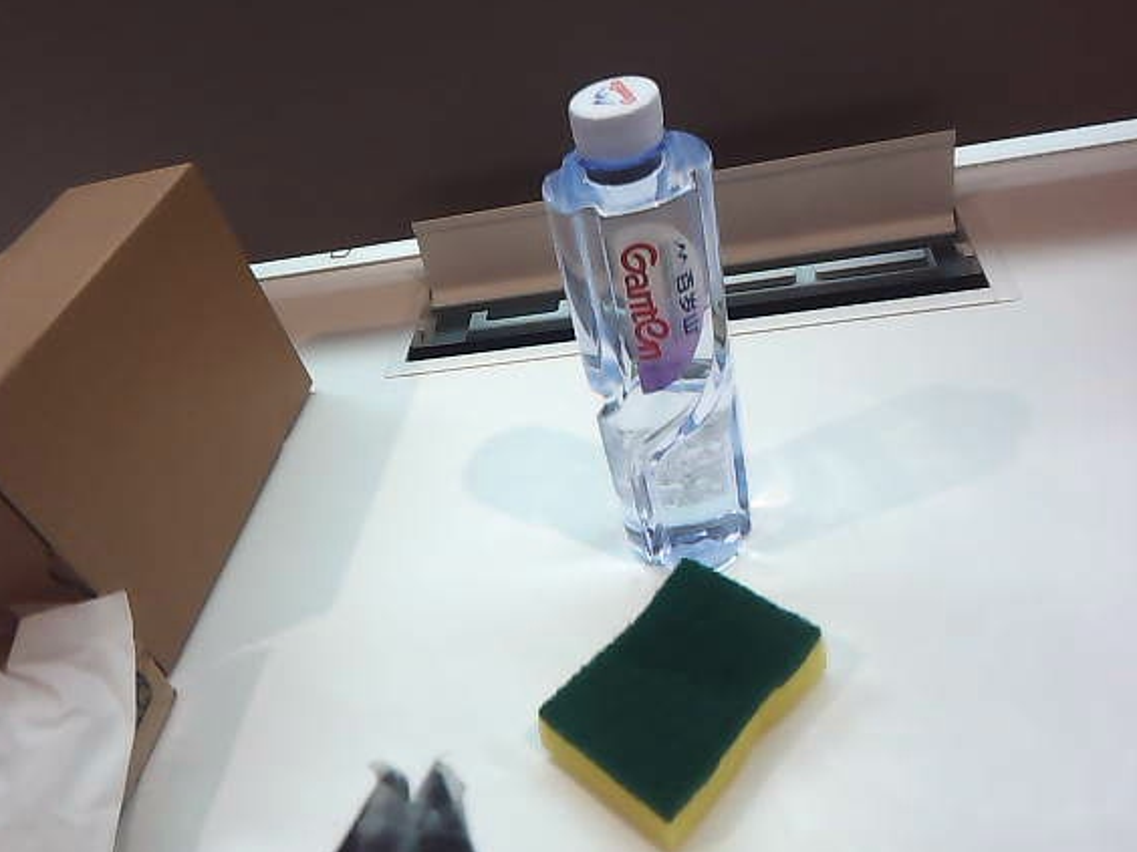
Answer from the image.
**The sponge length? Roughly is fine.**
10 cm

**How wide do my fingers need to spread to hold the sponge? Roughly is fine.**
7 cm

**Estimate the distance from the camera to the sponge. Roughly is fine.**
36 cm

**At what distance from the camera does the cardboard box seen at column 71, row 446 appear? Roughly is fine.**
42 cm

**Say the depth of the bottle. Roughly is fine.**
32 cm

